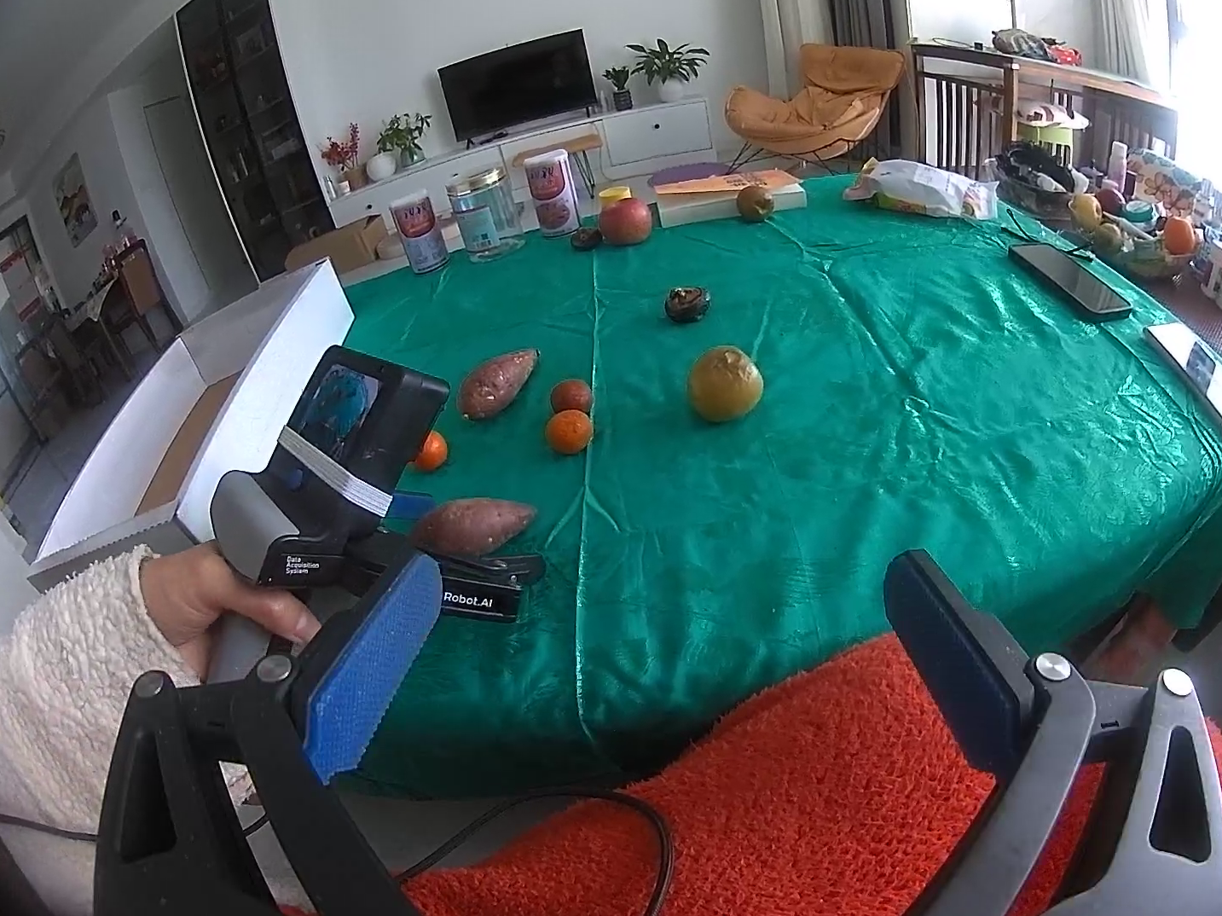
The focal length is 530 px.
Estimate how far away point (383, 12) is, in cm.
211.0
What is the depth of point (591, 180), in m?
2.786
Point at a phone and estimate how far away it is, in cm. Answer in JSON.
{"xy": [1099, 303], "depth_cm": 38.4}
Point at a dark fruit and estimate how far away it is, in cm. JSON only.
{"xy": [686, 303], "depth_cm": 46.7}
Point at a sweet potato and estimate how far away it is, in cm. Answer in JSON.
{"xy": [488, 391], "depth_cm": 39.5}
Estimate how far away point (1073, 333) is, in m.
0.371
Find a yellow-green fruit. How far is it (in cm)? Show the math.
Location: (725, 379)
Endpoints: (697, 412), (750, 359)
Apparent size = sqrt((750 - 697)^2 + (412 - 359)^2) = 75 px
Actual size: about 5.0 cm
Distance from the camera = focal length * actual size / apparent size = 530 * 5.0 / 75 = 35.3 cm
